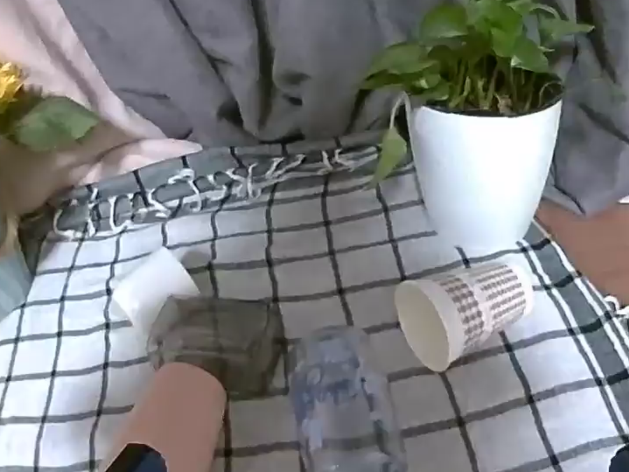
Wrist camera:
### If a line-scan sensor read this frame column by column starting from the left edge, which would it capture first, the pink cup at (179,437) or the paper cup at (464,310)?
The pink cup

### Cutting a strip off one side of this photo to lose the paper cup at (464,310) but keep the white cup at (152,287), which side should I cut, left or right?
Right

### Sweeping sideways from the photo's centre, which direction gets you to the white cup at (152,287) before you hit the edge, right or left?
Left

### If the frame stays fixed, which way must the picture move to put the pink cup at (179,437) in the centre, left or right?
Right

